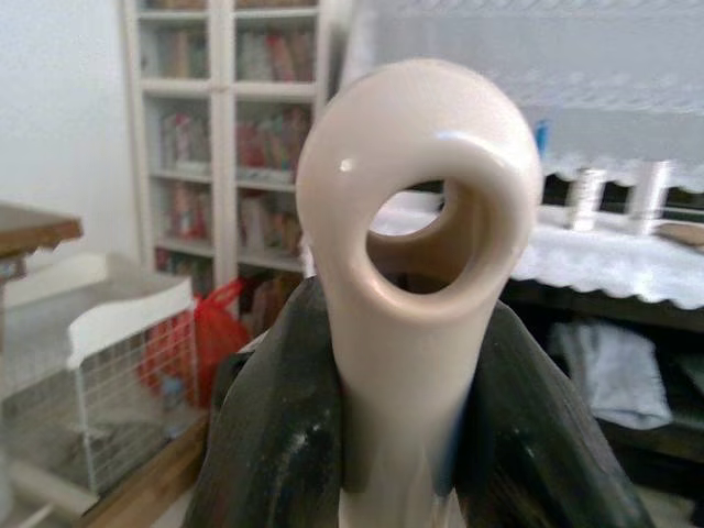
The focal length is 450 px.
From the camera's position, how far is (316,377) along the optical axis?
0.204 feet

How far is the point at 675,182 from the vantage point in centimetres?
98.0

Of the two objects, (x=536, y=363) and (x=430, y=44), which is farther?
(x=430, y=44)

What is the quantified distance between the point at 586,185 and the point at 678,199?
297mm

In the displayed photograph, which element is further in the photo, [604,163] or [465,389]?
[604,163]

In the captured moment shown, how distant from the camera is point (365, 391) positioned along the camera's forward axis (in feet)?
0.202

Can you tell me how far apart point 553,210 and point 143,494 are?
109.0 centimetres

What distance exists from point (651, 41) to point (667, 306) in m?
0.558

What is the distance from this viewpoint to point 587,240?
0.847m

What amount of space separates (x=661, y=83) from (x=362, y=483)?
1.166 m

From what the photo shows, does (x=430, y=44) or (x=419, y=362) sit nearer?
(x=419, y=362)

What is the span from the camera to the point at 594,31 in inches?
37.39

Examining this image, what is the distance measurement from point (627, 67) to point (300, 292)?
1.140 m

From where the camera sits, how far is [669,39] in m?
0.918

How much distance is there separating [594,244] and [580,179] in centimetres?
13.6

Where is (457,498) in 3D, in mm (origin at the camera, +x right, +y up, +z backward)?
(16, -38, -72)

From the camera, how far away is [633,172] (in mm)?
996

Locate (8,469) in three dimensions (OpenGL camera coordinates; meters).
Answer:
(-0.733, -0.433, -0.932)

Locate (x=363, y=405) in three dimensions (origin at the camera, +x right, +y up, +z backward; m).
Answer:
(0.001, -0.020, -0.063)

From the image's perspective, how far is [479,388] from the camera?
6.5 centimetres

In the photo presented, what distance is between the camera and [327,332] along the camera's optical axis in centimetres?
6.9
